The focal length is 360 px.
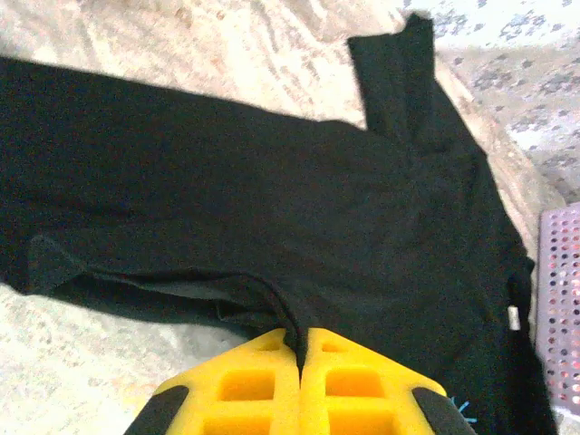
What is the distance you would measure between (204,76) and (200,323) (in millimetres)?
189

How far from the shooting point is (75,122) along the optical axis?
0.22 metres

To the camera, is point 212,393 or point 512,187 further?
point 512,187

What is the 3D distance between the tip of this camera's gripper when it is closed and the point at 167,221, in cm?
16.7

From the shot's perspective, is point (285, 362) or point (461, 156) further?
point (461, 156)

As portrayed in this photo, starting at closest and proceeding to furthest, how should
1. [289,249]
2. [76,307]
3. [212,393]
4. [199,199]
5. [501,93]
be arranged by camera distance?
[212,393] < [76,307] < [199,199] < [289,249] < [501,93]

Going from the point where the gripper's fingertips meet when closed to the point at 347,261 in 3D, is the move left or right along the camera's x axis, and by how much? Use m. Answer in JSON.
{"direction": "right", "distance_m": 0.048}

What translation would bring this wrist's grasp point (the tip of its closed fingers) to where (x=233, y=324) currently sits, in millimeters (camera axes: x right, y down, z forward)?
(-47, 44, 170)

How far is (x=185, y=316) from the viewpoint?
0.24 meters

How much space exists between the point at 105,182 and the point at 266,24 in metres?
0.21

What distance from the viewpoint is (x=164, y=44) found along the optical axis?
0.873 ft

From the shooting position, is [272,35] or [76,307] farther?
[272,35]

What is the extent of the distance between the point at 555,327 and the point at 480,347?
0.590 feet

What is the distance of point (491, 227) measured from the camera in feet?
1.58

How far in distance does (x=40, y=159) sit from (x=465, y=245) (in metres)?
0.45

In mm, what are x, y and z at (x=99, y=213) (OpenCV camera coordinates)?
(-118, -3, 214)

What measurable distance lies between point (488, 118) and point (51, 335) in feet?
2.01

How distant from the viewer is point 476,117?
533 mm

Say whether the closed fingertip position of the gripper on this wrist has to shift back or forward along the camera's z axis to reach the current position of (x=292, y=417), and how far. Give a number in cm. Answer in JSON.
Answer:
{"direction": "back", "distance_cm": 3.8}

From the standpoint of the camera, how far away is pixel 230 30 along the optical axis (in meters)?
0.30

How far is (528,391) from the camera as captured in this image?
0.45 meters

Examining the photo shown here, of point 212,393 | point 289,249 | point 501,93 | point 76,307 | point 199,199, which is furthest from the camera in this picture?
point 501,93

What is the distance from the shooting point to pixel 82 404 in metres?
0.20

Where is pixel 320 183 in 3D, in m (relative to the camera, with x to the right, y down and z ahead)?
(0.024, -0.032, 0.328)

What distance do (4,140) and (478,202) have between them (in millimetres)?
489

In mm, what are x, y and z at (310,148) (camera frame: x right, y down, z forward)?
(15, -64, 327)

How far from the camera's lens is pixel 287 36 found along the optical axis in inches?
13.34
